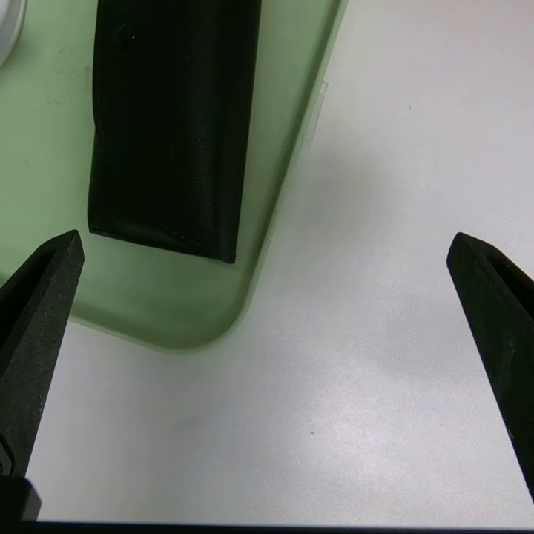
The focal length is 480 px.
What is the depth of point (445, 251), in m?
0.218
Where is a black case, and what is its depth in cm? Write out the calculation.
Location: (176, 45)
Opposite edges: (94, 117), (247, 131)
Apparent size = sqrt((247 - 94)^2 + (131 - 117)^2) = 154 px
Real size ≈ 6.4 cm
Depth = focal length * real size / apparent size = 480 * 6.4 / 154 = 19.9 cm
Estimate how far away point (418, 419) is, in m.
0.224
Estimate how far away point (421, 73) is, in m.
0.215
